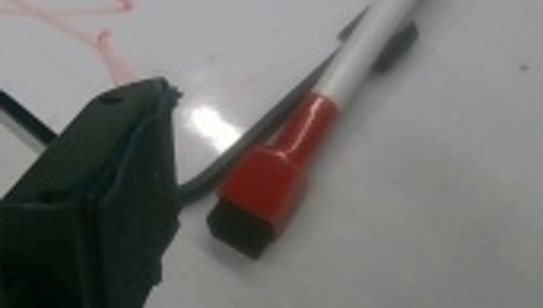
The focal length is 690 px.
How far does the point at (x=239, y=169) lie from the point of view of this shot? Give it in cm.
~17.1 cm.
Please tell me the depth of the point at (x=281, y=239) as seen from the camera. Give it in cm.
~17.4 cm.
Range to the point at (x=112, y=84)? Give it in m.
~0.200 m.
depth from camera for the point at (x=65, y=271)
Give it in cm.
~7.4 cm.
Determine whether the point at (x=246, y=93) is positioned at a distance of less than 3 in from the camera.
No.
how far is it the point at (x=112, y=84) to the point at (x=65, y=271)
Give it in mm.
~132 mm.
